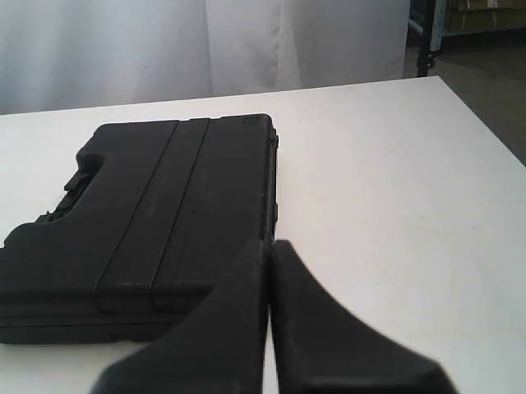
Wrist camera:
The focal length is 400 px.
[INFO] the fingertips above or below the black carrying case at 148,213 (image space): Below
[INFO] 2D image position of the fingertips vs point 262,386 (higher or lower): Higher
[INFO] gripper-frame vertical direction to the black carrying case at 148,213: Down
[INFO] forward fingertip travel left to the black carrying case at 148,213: 21.6 centimetres
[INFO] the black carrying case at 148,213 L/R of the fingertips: Left
